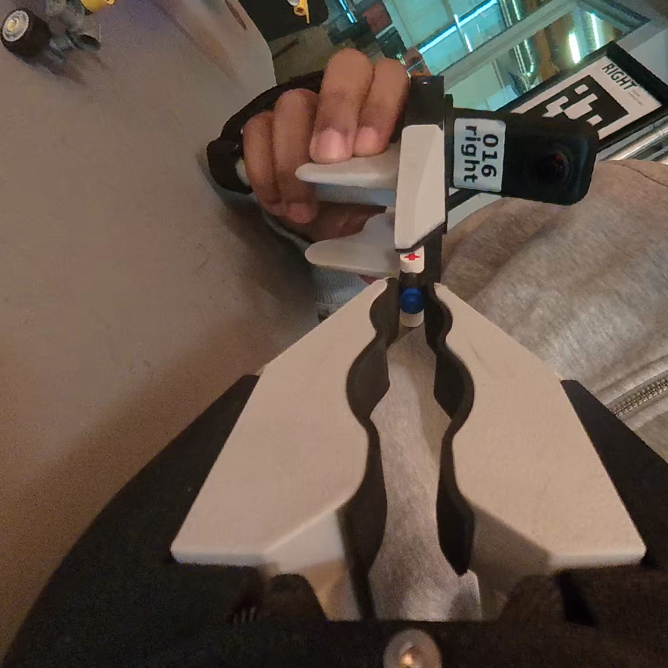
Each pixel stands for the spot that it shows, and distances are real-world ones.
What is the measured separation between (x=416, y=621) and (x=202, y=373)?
141mm

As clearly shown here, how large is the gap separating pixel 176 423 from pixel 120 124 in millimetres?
140

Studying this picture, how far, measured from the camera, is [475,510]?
0.221 feet

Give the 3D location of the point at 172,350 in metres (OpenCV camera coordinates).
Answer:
(-0.051, 0.005, 0.176)

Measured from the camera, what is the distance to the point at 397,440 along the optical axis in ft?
0.746

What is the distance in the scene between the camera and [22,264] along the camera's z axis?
0.144 metres

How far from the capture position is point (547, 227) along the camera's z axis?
290mm

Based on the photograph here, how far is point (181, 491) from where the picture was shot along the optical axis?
78mm

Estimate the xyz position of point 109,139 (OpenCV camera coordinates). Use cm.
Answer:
(-8.6, -7.8, 21.3)

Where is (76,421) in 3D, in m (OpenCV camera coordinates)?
(-0.060, 0.021, 0.132)

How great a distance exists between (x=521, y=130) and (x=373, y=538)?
0.245m

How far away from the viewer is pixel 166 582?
0.217 feet

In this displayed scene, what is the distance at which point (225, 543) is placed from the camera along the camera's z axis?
0.069 metres

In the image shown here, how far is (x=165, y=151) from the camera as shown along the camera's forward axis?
248 mm

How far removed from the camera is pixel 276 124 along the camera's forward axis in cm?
23.4
